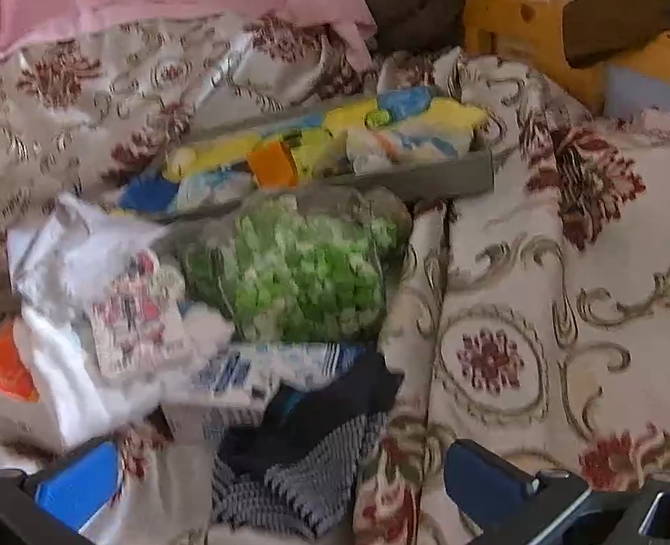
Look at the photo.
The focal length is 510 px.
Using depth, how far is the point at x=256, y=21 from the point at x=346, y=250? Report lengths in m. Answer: 0.603 m
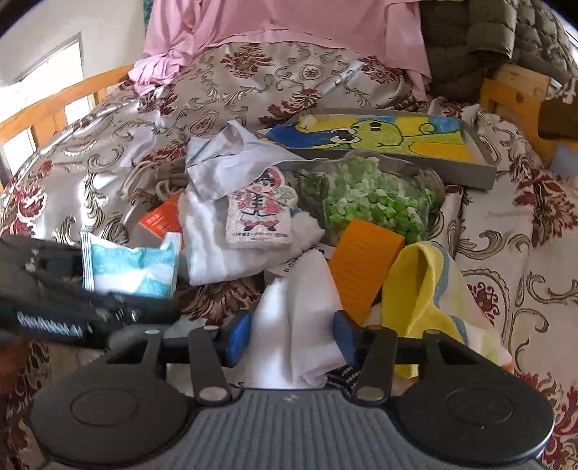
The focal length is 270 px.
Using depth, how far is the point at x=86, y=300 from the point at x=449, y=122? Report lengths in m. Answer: 0.615 m
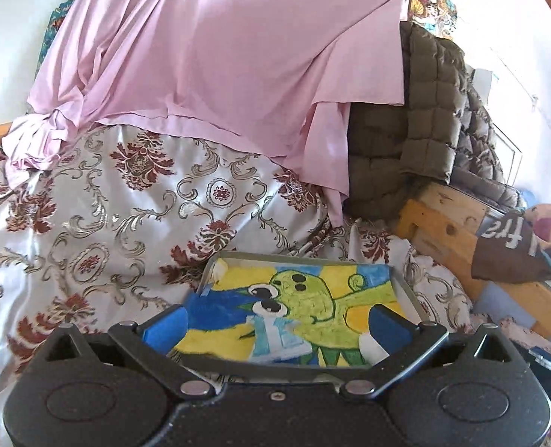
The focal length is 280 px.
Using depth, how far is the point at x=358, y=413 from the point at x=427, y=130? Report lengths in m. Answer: 0.695 m
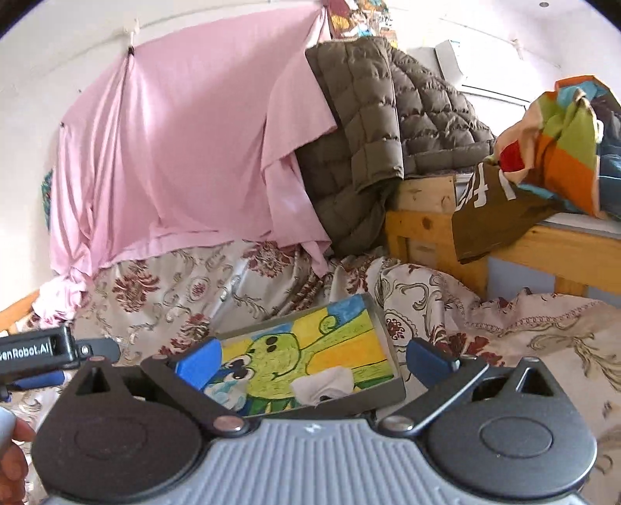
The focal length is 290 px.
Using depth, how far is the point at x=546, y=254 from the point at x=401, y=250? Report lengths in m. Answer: 0.397 m
